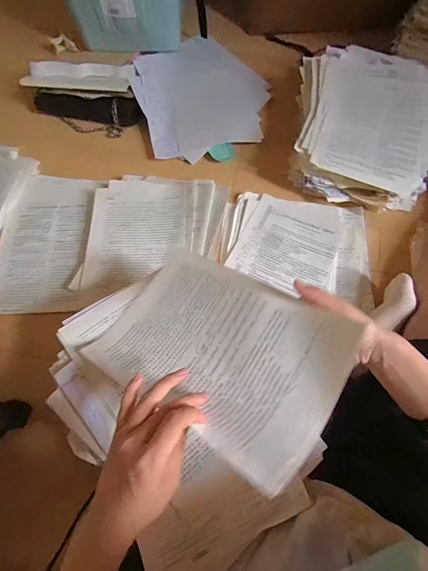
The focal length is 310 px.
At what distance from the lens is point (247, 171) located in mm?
707

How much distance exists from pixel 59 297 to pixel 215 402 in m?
0.427

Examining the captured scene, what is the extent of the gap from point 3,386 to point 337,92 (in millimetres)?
835

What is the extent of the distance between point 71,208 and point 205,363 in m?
0.512

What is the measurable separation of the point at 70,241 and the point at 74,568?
548 millimetres

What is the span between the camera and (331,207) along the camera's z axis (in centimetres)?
65.3

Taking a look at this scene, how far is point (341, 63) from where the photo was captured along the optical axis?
666 mm

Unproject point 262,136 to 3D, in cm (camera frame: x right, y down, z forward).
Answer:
(11.4, -35.5, 73.3)

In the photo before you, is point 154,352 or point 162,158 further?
point 162,158

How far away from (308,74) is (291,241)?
37.5cm

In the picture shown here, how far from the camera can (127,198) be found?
647 millimetres

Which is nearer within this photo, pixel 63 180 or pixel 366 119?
pixel 366 119

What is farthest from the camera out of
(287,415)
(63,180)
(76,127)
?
(76,127)

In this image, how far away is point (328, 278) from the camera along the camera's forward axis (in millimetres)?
600

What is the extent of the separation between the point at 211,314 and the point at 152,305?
88mm

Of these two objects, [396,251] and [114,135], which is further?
[114,135]

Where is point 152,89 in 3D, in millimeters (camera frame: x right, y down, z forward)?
(-150, -477, 750)

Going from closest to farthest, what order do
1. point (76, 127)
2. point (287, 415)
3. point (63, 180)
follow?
point (287, 415), point (63, 180), point (76, 127)

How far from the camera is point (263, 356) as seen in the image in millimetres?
333

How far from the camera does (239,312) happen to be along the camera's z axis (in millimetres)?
364

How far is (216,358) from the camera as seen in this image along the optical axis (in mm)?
348

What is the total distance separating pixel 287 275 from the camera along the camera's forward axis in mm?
604

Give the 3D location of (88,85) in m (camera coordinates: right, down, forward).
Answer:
(-0.295, -0.472, 0.725)
